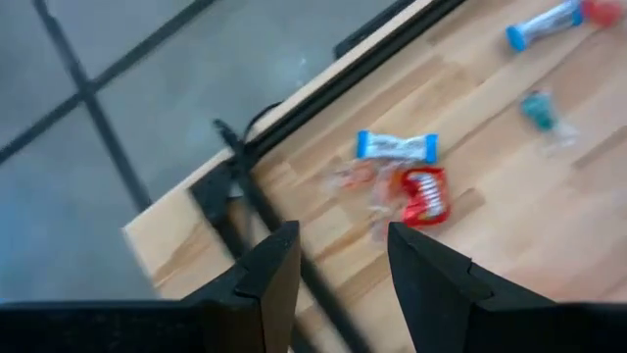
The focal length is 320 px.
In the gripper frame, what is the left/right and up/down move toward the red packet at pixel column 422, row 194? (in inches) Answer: right by 4.1; down by 3.0
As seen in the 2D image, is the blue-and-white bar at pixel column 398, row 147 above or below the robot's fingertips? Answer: above
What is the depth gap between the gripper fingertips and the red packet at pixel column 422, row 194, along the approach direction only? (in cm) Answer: 22.0
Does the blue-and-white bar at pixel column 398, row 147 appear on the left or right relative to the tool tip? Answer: right
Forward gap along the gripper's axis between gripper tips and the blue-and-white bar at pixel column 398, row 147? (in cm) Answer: 26.0
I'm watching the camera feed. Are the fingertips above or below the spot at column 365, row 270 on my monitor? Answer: above
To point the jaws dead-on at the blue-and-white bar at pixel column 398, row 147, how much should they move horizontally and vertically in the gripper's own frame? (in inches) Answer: right by 3.3; down by 1.4
